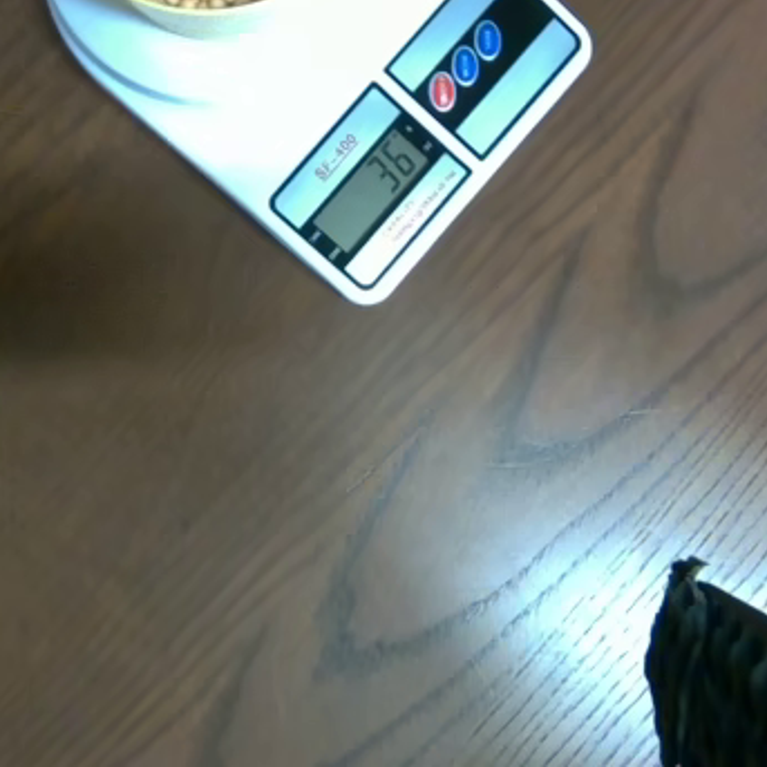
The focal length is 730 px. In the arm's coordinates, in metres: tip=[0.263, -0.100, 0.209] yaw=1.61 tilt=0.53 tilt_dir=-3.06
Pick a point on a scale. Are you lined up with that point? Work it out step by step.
Scale: at (347, 115)
Where the gripper would land: (325, 481)
Offset right in the image: about 0.008 m
Offset up in the image: about 0.150 m
Image right, in the arm's axes = (cos(yaw), sin(yaw)) = (cos(1.61), sin(1.61)) = (-0.039, 0.999)
Image up, in the arm's axes = (-sin(yaw), cos(yaw)) = (-0.999, -0.039)
Move = offset right * image right + offset up * image up = 0.008 * (-0.039, 0.999) + 0.150 * (-0.999, -0.039) = (-0.150, 0.002) m
Target = tip + move = (0.263, -0.100) + (-0.150, 0.002) = (0.113, -0.098) m
Length of the move = sqrt((-0.150)^2 + 0.002^2) = 0.150 m
Lined up (within 0.02 m)? 0.150 >= 0.02, so no
